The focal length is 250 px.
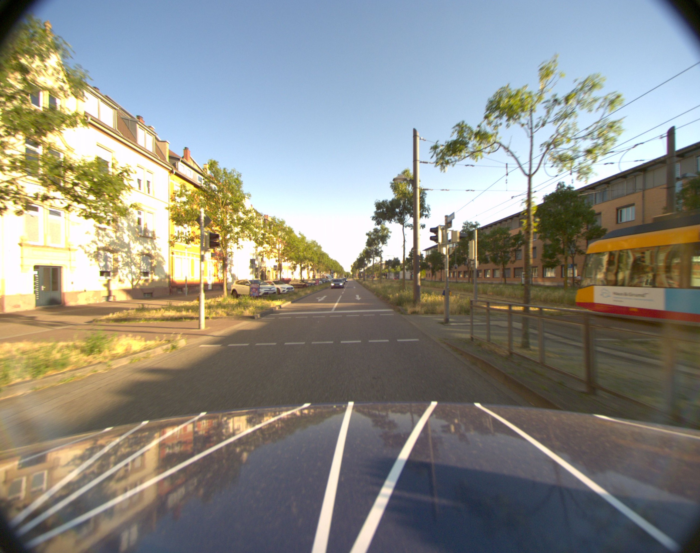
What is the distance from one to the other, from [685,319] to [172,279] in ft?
101

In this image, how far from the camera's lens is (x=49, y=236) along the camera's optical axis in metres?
13.8

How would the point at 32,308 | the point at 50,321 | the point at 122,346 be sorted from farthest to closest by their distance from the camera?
the point at 32,308
the point at 50,321
the point at 122,346

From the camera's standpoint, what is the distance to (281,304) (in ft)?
49.8

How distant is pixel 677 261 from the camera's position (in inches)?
321

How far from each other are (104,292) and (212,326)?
46.1 feet

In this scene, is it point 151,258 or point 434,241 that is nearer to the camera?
point 434,241

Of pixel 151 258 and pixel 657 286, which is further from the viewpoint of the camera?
pixel 151 258

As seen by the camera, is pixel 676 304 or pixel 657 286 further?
pixel 657 286

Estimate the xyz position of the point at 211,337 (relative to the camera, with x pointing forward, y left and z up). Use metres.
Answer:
(7.45, 4.24, -1.76)

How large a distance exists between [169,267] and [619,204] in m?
51.1

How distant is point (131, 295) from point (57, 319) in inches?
332

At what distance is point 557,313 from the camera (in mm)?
10639

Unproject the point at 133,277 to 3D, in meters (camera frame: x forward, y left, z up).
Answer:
(19.25, 17.10, 0.16)

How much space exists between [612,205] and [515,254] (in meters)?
19.0

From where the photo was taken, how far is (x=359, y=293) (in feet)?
78.4

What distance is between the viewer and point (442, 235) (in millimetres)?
8093

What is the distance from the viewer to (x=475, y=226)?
29.0m

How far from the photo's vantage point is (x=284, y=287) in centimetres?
2466

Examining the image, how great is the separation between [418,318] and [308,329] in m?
4.17

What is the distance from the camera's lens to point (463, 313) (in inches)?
398

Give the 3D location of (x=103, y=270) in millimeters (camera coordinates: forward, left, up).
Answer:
(17180, 17320, 569)

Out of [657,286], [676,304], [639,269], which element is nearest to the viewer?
[676,304]
